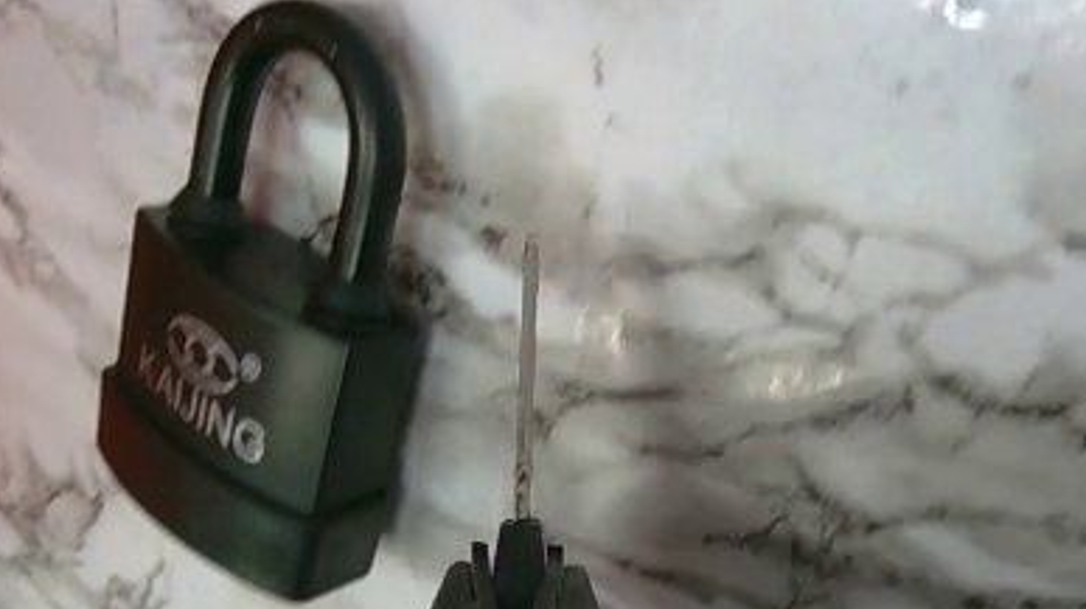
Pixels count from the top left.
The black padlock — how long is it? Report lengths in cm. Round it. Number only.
9
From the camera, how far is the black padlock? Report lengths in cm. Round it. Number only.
17
